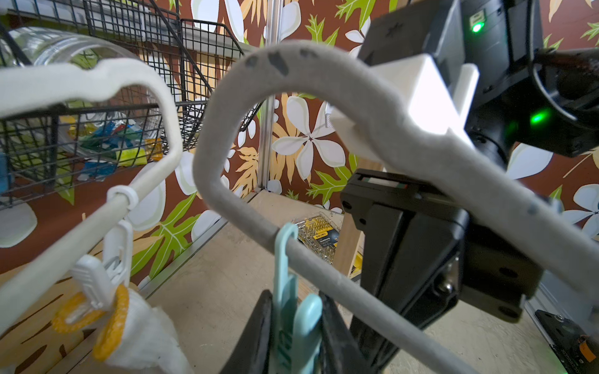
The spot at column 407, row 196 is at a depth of twelve centimetres.
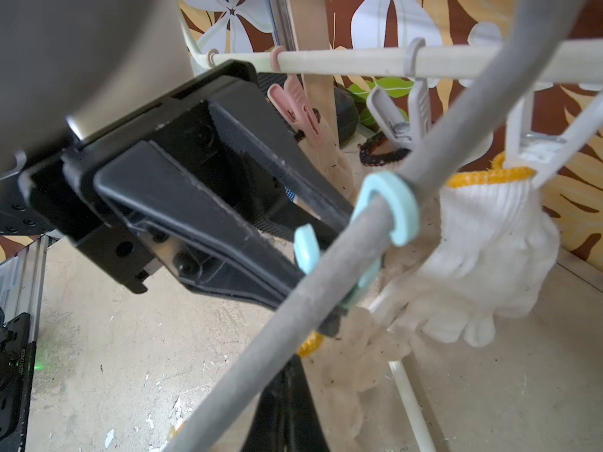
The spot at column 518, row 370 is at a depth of twenty-eight centimetres.
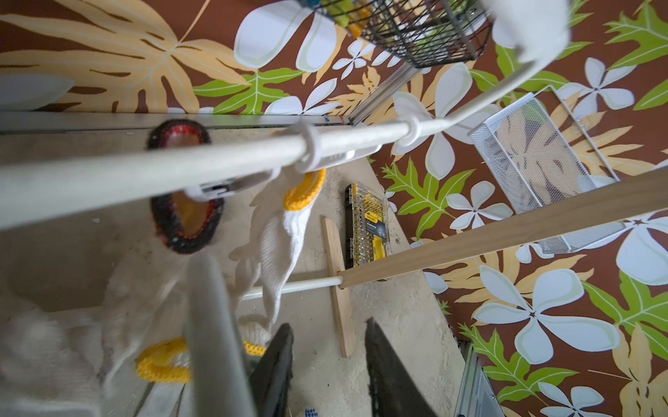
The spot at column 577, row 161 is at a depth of forty-seven centimetres.
